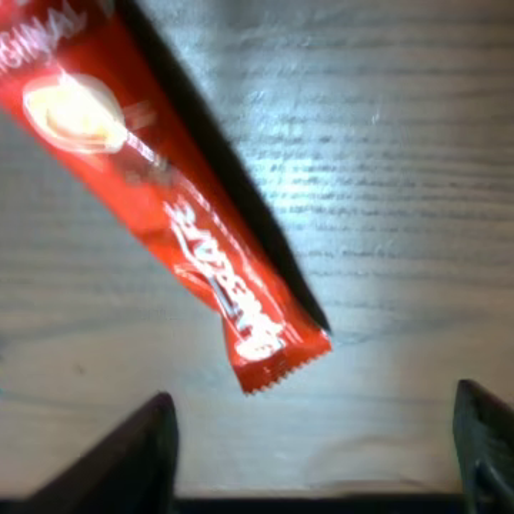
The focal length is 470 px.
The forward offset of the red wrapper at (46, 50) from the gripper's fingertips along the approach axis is 0.8 cm.
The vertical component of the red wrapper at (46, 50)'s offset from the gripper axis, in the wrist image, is 7.0 cm up.
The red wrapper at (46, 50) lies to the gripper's left.
